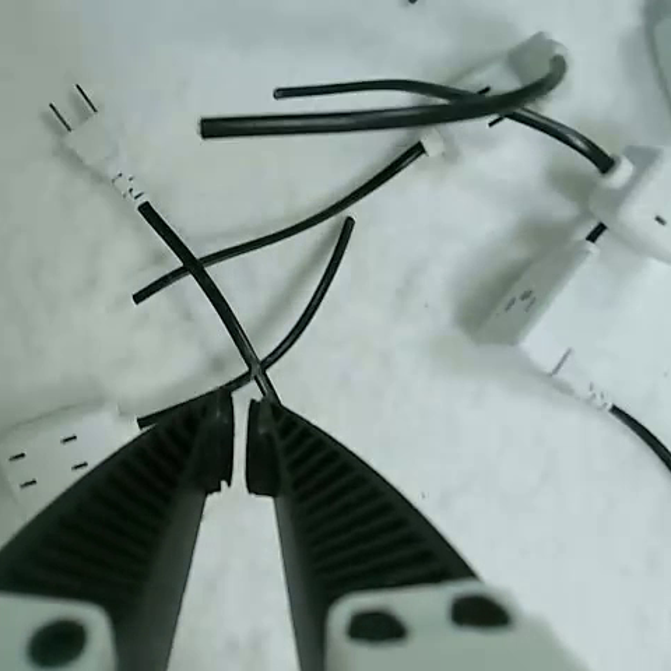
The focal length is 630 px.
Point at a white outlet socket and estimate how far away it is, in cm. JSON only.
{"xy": [53, 457], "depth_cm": 26.5}
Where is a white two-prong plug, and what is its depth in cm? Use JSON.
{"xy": [94, 129], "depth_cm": 26.2}
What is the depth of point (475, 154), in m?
0.259
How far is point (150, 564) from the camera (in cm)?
8.8
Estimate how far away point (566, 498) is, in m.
0.271
